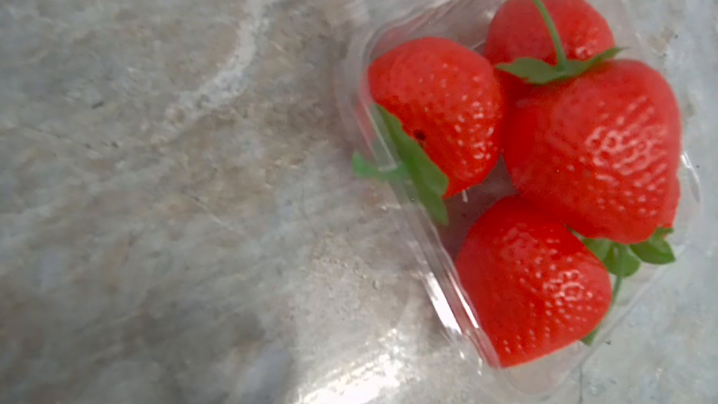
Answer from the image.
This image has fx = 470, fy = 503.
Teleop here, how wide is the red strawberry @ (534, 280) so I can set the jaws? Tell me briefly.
Maybe 3.3cm.
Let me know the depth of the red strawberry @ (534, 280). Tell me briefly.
About 11.9cm from the camera.
